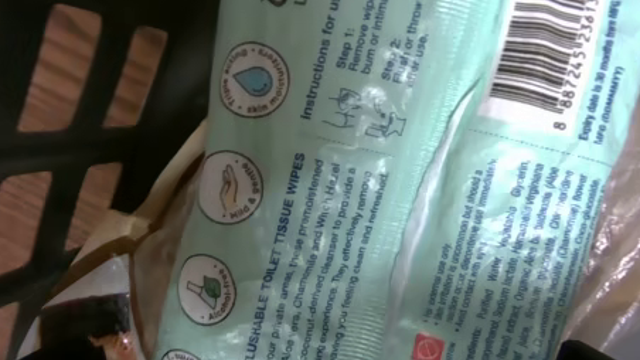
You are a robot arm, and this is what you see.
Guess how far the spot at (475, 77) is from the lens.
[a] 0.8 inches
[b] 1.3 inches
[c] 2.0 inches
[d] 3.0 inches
d
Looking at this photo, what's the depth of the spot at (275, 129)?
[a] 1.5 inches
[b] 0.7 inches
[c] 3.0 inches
c
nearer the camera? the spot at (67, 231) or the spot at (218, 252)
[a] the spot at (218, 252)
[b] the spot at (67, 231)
a
